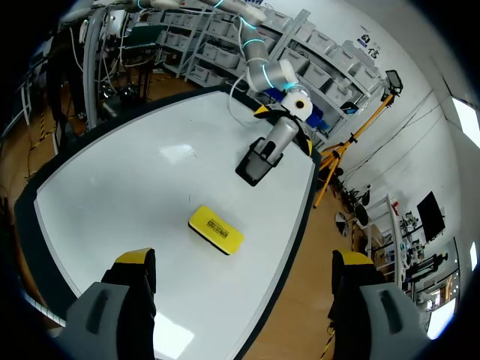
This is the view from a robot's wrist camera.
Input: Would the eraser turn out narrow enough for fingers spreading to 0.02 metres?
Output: No
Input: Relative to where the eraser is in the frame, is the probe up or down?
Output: Up
